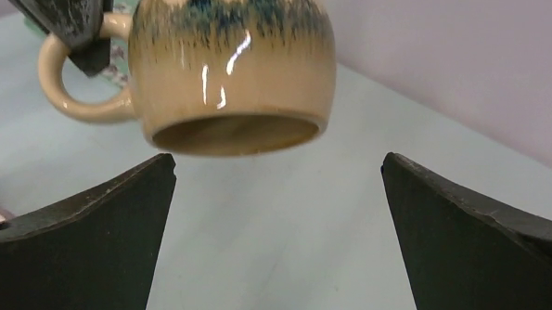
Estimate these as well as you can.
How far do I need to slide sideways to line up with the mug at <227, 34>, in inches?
Left by 0.7 in.

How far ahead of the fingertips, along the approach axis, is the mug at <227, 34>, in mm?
31 mm.

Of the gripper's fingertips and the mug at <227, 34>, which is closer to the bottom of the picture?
The gripper's fingertips.

